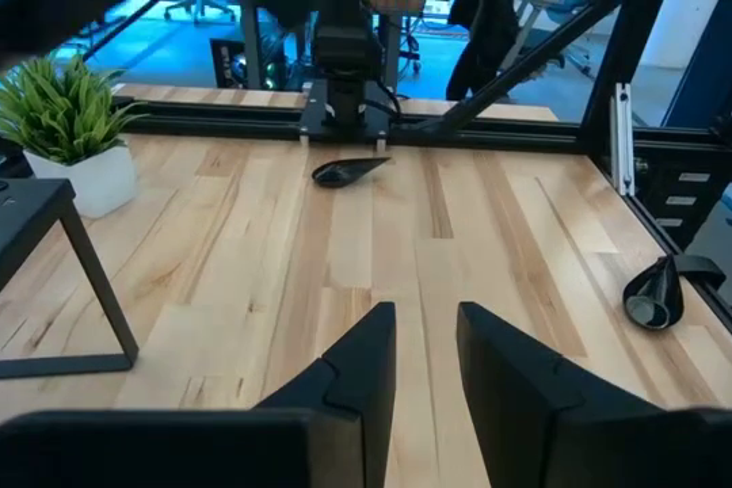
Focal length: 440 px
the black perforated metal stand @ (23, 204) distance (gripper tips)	220 millimetres
